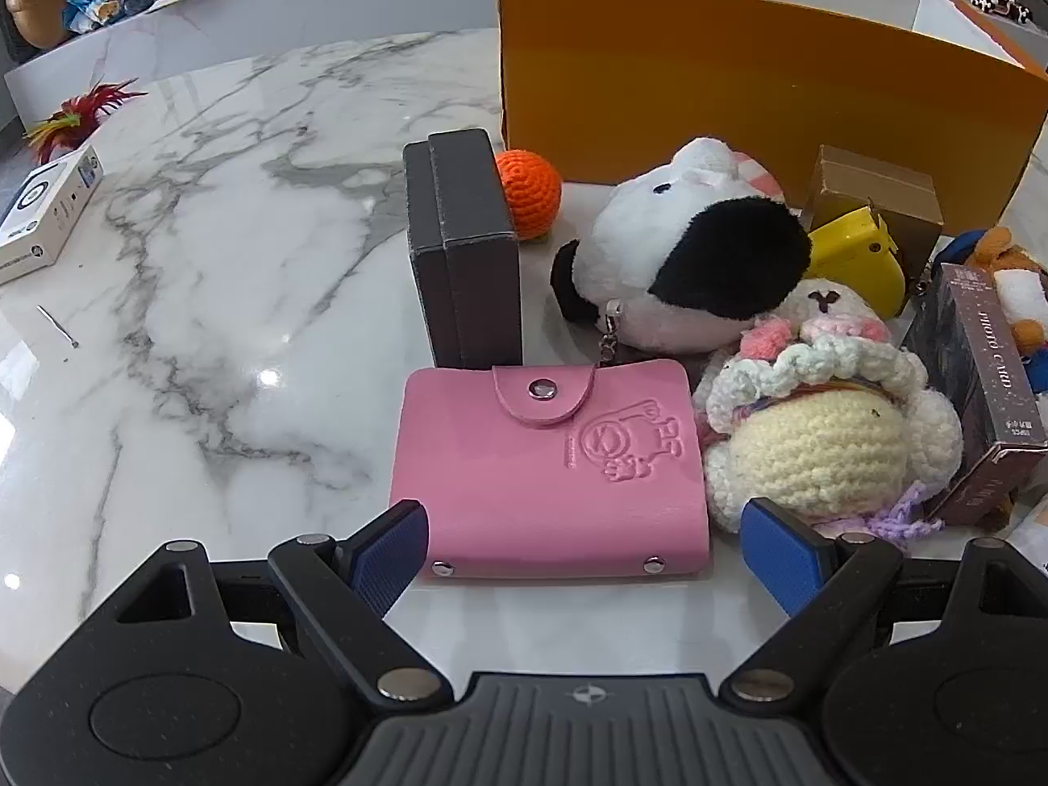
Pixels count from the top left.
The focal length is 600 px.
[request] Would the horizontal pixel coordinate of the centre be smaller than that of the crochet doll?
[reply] yes
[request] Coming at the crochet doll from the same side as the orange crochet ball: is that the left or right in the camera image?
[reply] left
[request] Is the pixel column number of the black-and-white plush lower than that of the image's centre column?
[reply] no
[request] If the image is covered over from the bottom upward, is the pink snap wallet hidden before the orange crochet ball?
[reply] yes
